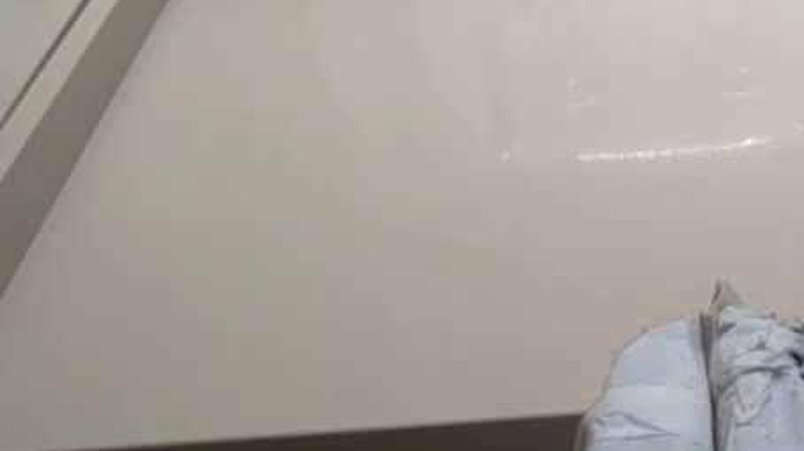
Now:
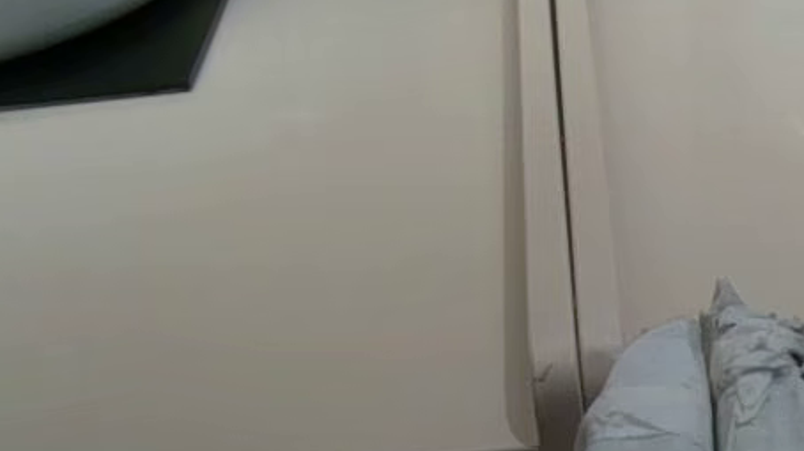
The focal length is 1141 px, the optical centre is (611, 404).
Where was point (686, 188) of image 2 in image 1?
[134, 206]
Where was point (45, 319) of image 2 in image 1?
out of view
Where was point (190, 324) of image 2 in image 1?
out of view
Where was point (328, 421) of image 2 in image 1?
out of view
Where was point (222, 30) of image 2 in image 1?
out of view
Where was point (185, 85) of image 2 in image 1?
out of view
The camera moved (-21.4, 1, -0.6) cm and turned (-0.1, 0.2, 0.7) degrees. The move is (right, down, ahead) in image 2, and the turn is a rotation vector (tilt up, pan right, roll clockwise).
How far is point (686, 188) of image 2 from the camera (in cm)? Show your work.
Same point in image 1: (134, 206)
Lens distortion: small
Corrected for the turn = (134, 206) rotated by (0.1, -0.2, -0.7) degrees = (127, 210)
Parallax in x = 127 − 686 = -559 px
Pixels from centre = 127 − 611 = -484 px
Depth = (focal length × move right − pixels from centre × move ahead) / parallax = (1141 × (-21.4) − (-484) × (-0.6)) / (-559) = (-24417.4 − 290.4) / (-559) = -24707.8 / (-559) = 44.2 cm
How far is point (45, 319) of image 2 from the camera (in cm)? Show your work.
Same point in image 1: out of view, so can't triangulate
Depth ≈ 40.7 cm
